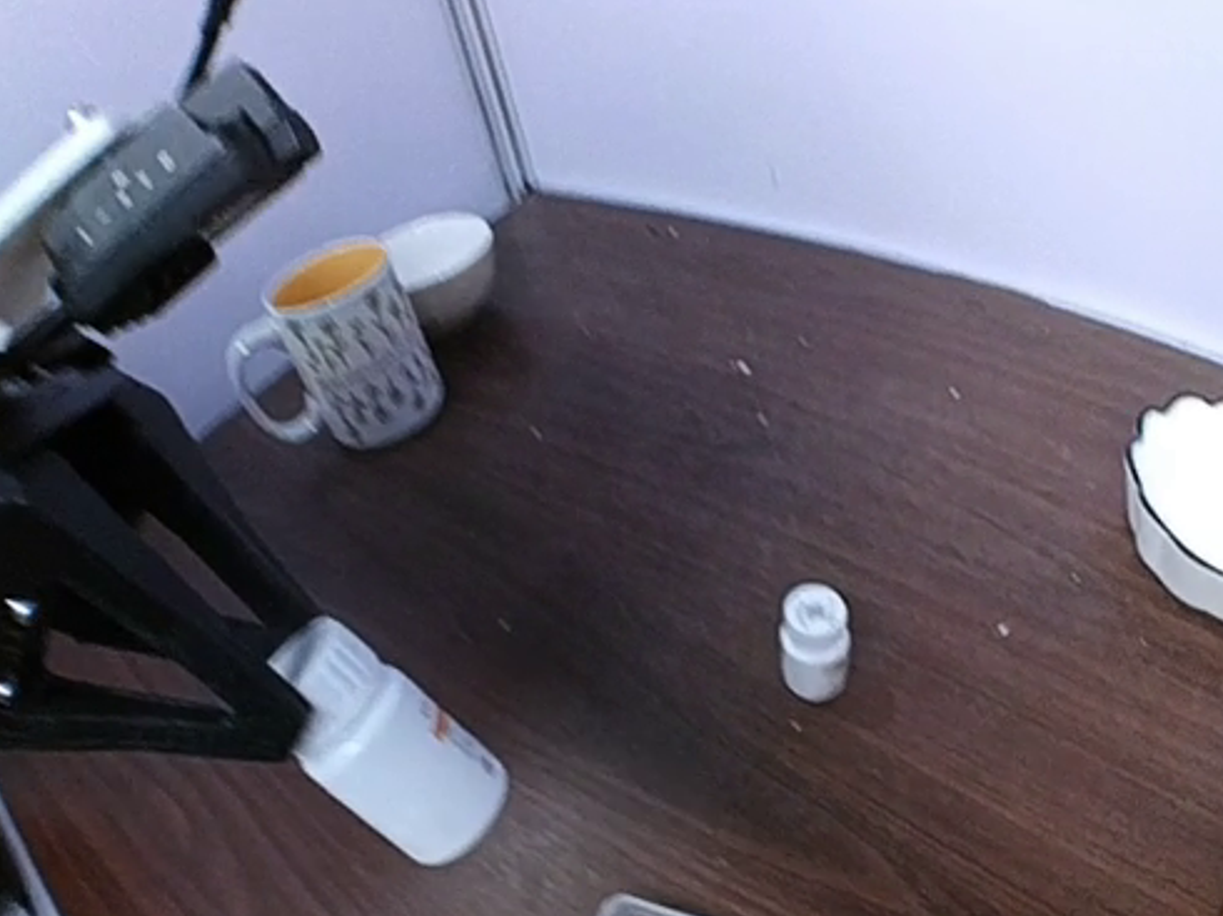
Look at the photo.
Would cropping away the left half of this picture keep the white bottle at (x=383, y=750) in view?
=> no
For which would a laser rangefinder at the camera measure a longer light flight time: the patterned mug at (x=340, y=313) or the white bottle at (x=383, y=750)?
=> the patterned mug
